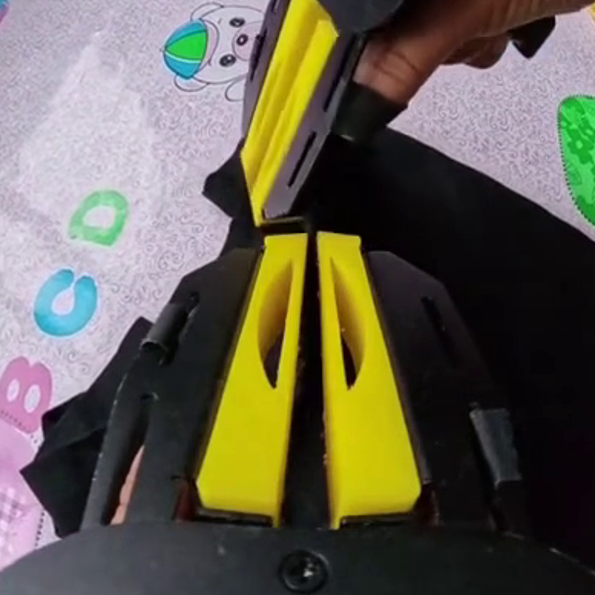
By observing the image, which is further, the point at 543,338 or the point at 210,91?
the point at 210,91

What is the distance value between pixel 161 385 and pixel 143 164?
0.779ft

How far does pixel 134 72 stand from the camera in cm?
30.3

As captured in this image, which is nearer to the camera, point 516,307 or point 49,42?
point 516,307

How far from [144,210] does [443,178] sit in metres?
0.193

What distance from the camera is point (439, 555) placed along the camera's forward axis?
52 mm

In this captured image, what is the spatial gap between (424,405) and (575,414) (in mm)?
194

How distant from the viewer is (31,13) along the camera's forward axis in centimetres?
34.0

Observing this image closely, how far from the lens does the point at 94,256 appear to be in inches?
10.04

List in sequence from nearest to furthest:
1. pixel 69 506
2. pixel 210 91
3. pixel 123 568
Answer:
pixel 123 568, pixel 69 506, pixel 210 91

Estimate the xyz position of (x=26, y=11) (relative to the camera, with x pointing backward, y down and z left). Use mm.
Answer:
(-341, -299, 294)

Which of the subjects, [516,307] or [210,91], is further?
[210,91]

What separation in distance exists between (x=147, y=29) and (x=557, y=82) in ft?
1.193

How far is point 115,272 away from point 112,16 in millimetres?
267

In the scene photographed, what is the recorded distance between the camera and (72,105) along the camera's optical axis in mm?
295

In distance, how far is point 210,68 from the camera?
0.992ft

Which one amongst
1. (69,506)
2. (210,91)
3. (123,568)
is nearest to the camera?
(123,568)

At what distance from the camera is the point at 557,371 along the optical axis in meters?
0.218

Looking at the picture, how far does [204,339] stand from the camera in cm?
8.9

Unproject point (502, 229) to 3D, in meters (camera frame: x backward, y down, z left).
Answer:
(-0.244, -0.040, -0.125)

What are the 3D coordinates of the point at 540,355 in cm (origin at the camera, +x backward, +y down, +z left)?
(-22.1, 3.5, -13.6)

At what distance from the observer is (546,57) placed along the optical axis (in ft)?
1.013
